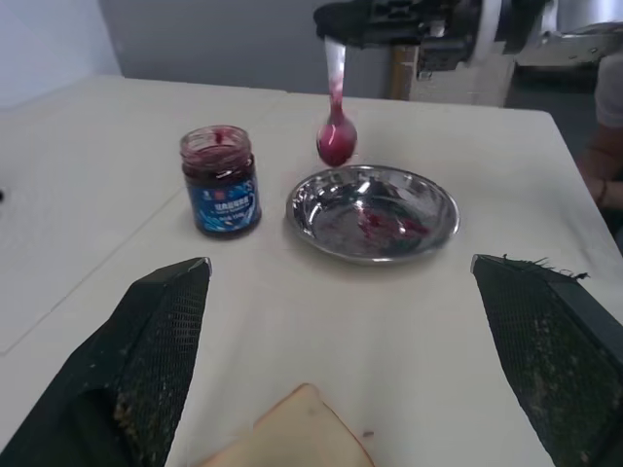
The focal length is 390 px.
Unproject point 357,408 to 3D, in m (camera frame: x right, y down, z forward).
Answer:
(0.025, 0.092, 0.204)

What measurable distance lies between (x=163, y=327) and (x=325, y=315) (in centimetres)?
19.3

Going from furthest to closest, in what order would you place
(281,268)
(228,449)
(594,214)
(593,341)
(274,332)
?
(594,214) → (281,268) → (274,332) → (228,449) → (593,341)

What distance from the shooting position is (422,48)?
0.253m

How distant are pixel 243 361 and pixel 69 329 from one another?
12.0 centimetres

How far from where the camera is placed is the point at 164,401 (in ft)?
0.230

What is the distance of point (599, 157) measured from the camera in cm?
82.9

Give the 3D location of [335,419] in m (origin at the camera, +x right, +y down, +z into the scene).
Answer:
(0.012, 0.090, 0.188)

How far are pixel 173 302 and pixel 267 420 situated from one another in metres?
0.137

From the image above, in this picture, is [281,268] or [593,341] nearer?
[593,341]

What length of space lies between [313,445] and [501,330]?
12.7 cm

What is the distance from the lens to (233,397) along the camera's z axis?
0.209 metres

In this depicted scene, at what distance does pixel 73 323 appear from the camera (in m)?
0.252

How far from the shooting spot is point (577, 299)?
0.069 meters

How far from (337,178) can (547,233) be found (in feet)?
0.619

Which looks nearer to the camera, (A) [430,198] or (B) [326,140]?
(B) [326,140]

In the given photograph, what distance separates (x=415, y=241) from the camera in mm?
311

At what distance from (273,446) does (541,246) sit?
0.862 ft

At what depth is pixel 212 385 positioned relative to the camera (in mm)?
215

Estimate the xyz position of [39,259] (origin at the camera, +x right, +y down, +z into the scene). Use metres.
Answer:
(-0.216, 0.019, 0.303)

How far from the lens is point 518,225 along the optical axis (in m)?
0.336

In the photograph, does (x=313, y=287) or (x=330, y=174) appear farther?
(x=330, y=174)

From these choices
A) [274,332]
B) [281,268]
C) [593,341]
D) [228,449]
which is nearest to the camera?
[593,341]
